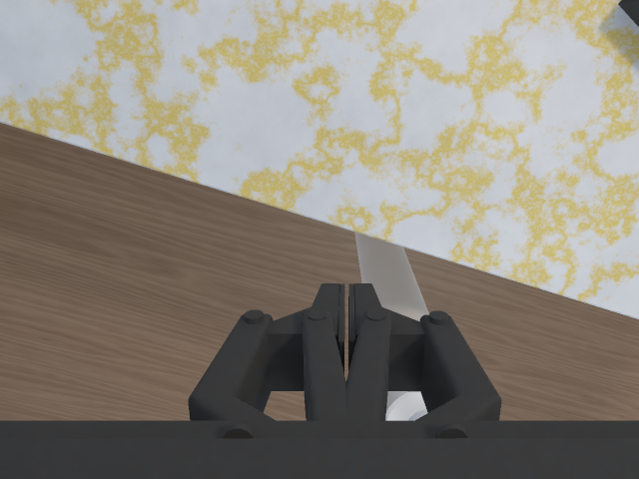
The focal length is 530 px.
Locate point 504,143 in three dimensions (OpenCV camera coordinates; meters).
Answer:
(0.167, -0.087, 0.465)

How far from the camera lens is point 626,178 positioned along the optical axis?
1.553 ft

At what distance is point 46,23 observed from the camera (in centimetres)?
44.3

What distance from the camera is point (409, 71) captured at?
44.7cm

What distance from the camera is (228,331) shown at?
4.964 ft

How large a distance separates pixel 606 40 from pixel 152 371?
144.6cm

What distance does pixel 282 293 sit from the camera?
1.472 metres

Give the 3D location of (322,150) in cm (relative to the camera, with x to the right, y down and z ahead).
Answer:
(0.4, -8.0, 47.1)

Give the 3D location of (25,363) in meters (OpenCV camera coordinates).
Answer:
(-0.824, 0.350, 1.556)

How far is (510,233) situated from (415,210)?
9.6 cm

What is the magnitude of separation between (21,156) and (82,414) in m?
0.763

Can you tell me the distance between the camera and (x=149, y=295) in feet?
4.856

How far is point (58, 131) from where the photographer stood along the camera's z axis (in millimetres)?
471

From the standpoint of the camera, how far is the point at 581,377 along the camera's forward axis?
1.548 m

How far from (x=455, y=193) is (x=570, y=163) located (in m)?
0.109

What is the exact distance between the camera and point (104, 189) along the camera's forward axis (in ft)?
4.540
